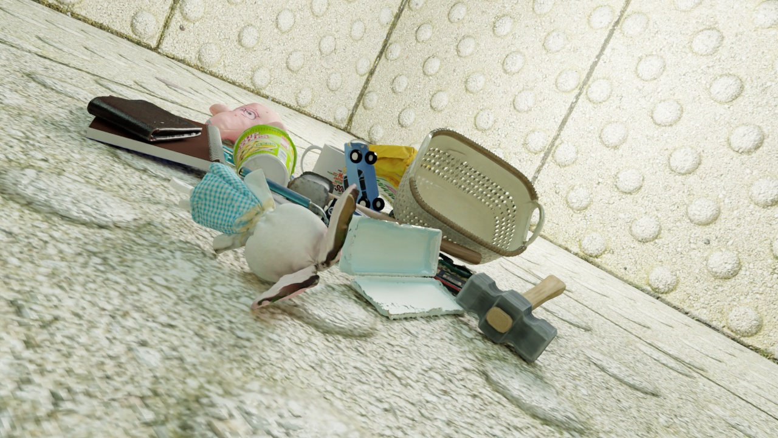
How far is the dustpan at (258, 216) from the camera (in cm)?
68.9
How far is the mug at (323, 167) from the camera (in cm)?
108.1
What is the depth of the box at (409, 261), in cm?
66.7
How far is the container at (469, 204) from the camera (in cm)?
96.9
